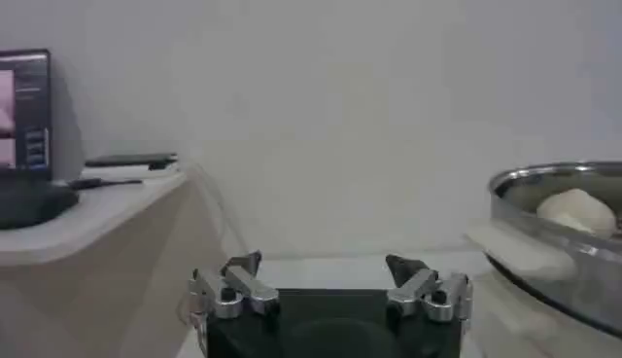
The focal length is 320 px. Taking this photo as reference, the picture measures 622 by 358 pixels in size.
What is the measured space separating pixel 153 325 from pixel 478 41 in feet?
2.92

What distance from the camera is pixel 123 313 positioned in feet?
2.41

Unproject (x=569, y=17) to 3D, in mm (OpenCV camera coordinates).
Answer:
(432, -278, 537)

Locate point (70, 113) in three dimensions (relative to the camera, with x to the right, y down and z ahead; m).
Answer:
(-0.489, -0.141, 0.644)

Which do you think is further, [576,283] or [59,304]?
[59,304]

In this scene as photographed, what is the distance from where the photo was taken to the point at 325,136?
1.995 feet

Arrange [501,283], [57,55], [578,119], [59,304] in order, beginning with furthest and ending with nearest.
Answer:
1. [59,304]
2. [57,55]
3. [578,119]
4. [501,283]

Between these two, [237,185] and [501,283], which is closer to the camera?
[501,283]

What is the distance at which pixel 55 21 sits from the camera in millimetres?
610

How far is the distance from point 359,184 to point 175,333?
54.3cm

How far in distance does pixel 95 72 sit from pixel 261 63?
0.33 m

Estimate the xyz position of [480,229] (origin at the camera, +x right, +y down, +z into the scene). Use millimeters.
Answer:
(167, 45, 316)

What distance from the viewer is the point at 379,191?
0.62m

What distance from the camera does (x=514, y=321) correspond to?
10.74 inches

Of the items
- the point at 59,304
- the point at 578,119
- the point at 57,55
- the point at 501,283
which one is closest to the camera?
the point at 501,283

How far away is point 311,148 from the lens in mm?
614

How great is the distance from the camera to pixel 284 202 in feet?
2.10

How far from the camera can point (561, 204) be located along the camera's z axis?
389mm

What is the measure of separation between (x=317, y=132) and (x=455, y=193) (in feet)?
0.94

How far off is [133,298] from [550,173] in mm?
824

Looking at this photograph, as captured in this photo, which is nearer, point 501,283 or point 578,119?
point 501,283

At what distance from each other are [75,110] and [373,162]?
1.986ft

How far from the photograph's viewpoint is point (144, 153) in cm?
64.8
